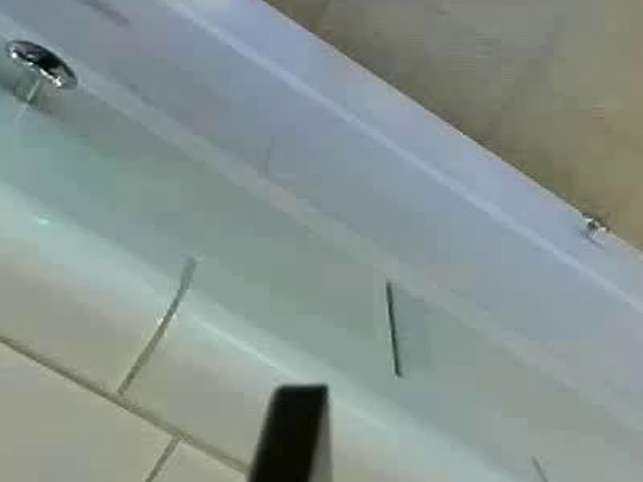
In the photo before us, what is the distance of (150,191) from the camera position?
1.616 ft

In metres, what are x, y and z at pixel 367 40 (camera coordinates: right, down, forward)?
(0.056, -0.236, 1.404)

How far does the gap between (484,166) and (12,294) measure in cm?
82.0

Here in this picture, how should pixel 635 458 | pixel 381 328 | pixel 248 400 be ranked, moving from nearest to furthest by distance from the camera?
pixel 248 400
pixel 381 328
pixel 635 458

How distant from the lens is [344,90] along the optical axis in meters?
1.07

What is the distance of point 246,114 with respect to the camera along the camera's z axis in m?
0.74

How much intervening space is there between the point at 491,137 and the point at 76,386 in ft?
3.52

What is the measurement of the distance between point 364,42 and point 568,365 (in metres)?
0.82

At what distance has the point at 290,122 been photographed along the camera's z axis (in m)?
0.80

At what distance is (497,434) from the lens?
1.531ft

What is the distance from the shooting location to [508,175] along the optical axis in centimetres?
123.9

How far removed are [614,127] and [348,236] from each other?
0.86 m

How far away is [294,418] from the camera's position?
146 millimetres

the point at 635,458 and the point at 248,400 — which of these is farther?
the point at 635,458

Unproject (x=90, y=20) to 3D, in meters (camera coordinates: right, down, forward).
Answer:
(-0.136, -0.131, 0.723)

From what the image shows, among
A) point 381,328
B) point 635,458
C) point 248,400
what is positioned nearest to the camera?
point 248,400

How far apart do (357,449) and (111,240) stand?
0.366ft

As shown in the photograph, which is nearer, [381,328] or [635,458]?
[381,328]

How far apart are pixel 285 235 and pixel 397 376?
0.366ft

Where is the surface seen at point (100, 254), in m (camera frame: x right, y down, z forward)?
(-0.073, 0.005, 0.405)

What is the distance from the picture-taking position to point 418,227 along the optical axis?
29.21 inches

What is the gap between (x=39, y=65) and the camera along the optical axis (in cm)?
51.6
